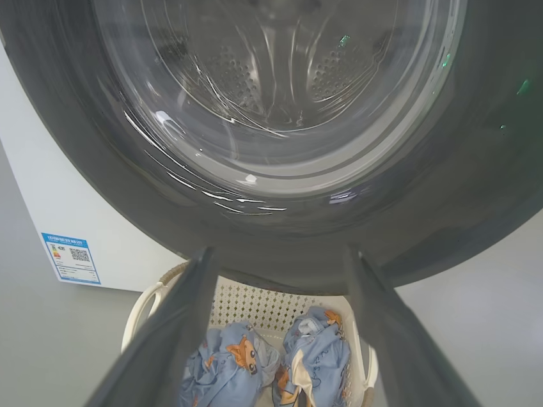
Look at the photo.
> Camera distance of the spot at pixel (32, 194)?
0.437 m
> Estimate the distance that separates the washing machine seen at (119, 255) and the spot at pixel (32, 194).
0.140 m
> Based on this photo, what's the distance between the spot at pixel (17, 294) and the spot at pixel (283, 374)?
0.473 m
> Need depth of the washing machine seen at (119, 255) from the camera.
0.498 m
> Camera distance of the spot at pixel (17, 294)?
0.544 m
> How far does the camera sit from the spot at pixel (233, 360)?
0.395 m
